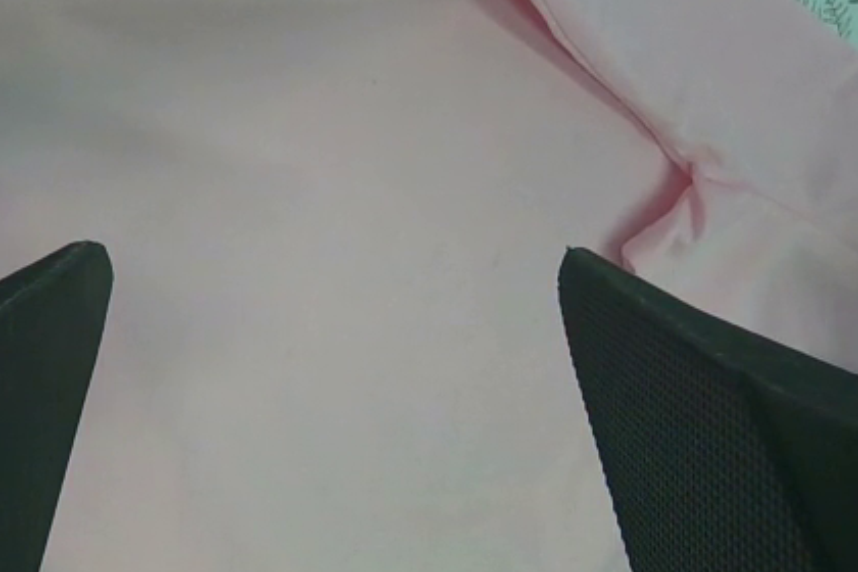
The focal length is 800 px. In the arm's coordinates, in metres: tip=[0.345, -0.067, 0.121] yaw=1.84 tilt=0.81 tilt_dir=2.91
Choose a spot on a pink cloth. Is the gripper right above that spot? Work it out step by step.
Pink cloth: at (325, 141)
Going straight down, the gripper lands at: (179, 170)
Error right in the image ≈ 0.047 m
Error up in the image ≈ 0.006 m
Image right, in the arm's axes = (cos(yaw), sin(yaw)) = (cos(1.84), sin(1.84)) = (-0.266, 0.964)
Image up, in the arm's axes = (-sin(yaw), cos(yaw)) = (-0.964, -0.266)
Move = error right * image right + error up * image up = 0.047 * (-0.266, 0.964) + 0.006 * (-0.964, -0.266) = (-0.018, 0.044) m
Goal = tip + move = (0.345, -0.067) + (-0.018, 0.044) = (0.327, -0.023) m
Distance to move = sqrt((-0.018)^2 + 0.044^2) = 0.048 m
Lined up (within 0.02 m)? 0.048 >= 0.02, so no
